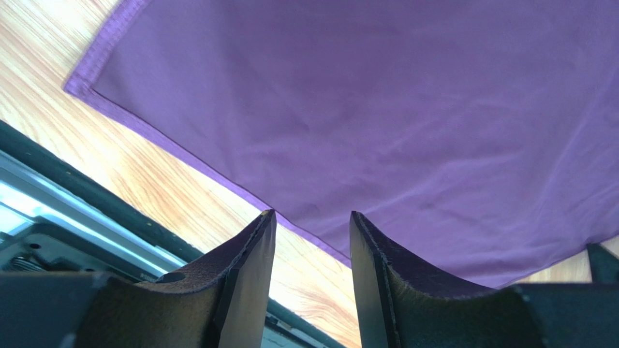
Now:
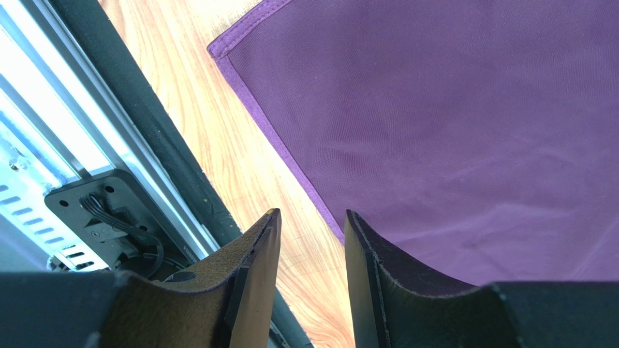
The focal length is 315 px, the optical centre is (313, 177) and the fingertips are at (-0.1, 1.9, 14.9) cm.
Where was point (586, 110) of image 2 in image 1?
[511, 53]
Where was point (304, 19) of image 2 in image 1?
[165, 28]
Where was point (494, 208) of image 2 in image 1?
[439, 168]
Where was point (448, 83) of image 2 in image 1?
[353, 58]
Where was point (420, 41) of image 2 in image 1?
[306, 21]
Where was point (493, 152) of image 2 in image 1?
[424, 116]
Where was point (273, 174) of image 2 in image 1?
[202, 189]
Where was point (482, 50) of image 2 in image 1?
[381, 14]
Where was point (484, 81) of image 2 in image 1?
[393, 47]
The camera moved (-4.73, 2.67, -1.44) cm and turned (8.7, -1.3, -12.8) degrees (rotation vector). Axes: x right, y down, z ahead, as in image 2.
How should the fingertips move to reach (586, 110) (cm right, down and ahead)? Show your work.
In image 1: (511, 53)
Lens distortion: small
With the camera's turn undone = (511, 53) rotated by (-8.7, 1.3, 12.8) degrees = (531, 149)
Disparity in x = 531 - 586 = -55 px
Pixels from centre = 531 - 313 = 218 px
Depth = (focal length * move right - pixels from centre * move ahead) / disparity = (315 * (-4.73) - 218 * (-1.44)) / (-55) = (-1489.95 - (-313.92)) / (-55) = -1176.03 / (-55) = 21.4 cm
Right of the camera: about 18.8 cm
Down from the camera: about -4.6 cm
From the fingertips = (right, down, depth) - fingertips = (18.8, -4.6, 21.4) - (-0.1, 1.9, 14.9) = (18.9, -6.5, 6.5) cm
Between the fingers? no
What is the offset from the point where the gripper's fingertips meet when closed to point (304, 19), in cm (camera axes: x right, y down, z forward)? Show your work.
In image 1: (165, 28)
Lens distortion: small
With the camera's turn undone = (165, 28) rotated by (-8.7, 1.3, 12.8) degrees = (211, 58)
Disparity in x = 211 - 304 = -93 px
Pixels from centre = 211 - 313 = -102 px
Depth = (focal length * move right - pixels from centre * move ahead) / disparity = (315 * (-4.73) - (-102) * (-1.44)) / (-93) = (-1489.95 - 146.88) / (-93) = -1636.83 / (-93) = 17.6 cm
Right of the camera = (x - centre x) * depth / focal length = (304 - 313) * 17.6 / 315 = -0.5 cm
Down from the camera = (y - centre y) * depth / focal length = (19 - 177) * 17.6 / 315 = -8.8 cm
From the fingertips = (right, down, depth) - fingertips = (-0.5, -8.8, 17.6) - (-0.1, 1.9, 14.9) = (-0.4, -10.7, 2.7) cm
Between the fingers? no
